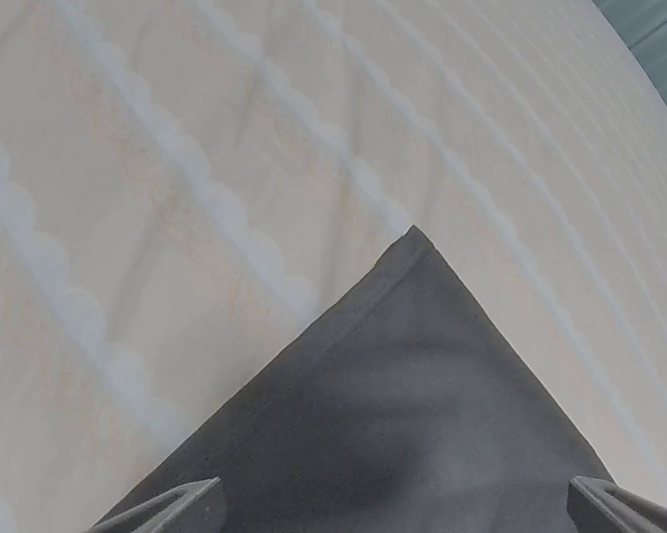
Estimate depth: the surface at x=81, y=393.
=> 12.8 cm
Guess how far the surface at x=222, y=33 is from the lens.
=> 21.6 cm
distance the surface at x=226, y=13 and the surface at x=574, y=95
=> 42.2 cm
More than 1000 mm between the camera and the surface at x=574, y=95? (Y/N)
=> N
